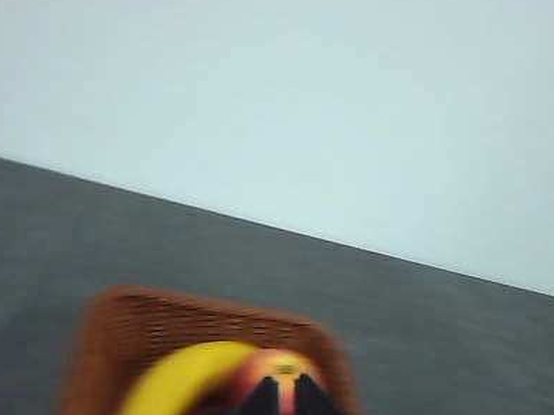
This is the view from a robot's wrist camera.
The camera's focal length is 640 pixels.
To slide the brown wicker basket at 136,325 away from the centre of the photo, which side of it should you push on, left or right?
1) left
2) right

2

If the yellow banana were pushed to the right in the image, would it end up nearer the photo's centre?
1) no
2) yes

2

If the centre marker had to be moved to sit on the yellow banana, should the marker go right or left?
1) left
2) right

1

